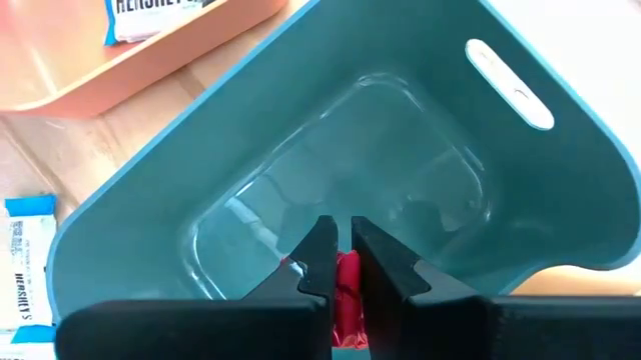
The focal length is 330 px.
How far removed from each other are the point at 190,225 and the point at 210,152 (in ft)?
0.208

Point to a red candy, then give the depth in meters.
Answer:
(347, 282), 0.085 meters

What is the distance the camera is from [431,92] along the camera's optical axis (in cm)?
18.0

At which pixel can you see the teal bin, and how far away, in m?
(402, 150), 0.191 m

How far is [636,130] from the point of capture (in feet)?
0.596

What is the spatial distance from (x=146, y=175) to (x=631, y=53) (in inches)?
10.42

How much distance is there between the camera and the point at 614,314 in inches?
1.36

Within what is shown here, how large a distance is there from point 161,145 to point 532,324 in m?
0.131

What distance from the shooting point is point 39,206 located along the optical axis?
0.679 ft

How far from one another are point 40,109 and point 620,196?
257 mm

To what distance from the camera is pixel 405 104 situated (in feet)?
0.626

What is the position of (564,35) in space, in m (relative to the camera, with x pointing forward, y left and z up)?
(0.187, -0.143, 0.084)

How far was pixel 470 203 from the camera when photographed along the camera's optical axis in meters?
0.184

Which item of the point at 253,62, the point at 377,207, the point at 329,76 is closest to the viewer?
the point at 253,62

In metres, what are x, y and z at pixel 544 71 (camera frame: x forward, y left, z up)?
(0.114, -0.080, 0.038)

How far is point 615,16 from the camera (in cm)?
18.5

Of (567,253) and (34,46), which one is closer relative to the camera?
(567,253)

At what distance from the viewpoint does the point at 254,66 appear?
0.128 m
